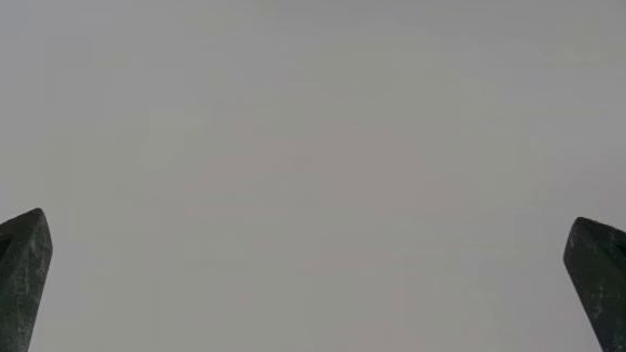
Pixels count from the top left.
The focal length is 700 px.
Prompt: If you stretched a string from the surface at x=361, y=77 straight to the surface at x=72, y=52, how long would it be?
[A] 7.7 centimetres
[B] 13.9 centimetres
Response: B

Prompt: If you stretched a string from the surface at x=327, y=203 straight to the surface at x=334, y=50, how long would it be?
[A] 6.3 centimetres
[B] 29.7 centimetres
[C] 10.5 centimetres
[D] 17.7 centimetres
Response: C

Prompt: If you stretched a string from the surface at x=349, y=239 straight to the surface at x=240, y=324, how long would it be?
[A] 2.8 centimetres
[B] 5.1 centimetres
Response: B

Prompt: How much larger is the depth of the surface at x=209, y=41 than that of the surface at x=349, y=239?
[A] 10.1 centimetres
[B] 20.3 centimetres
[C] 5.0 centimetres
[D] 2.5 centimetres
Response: A

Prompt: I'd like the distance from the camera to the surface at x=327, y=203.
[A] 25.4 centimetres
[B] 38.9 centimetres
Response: A

